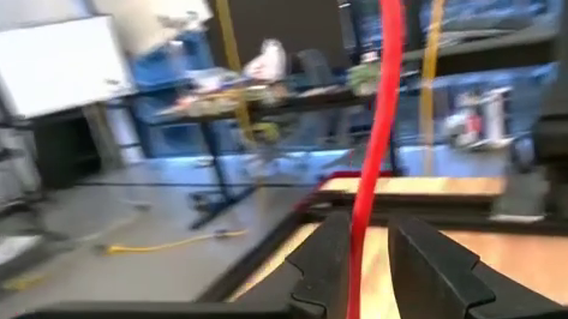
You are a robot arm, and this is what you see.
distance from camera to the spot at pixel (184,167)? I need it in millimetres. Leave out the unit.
4380

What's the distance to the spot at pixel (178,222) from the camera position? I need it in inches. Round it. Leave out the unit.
118

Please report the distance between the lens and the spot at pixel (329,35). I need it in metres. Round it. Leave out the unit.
2.64

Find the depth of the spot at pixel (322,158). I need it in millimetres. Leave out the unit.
3513

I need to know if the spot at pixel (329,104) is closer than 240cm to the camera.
yep

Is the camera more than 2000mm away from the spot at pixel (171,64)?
yep

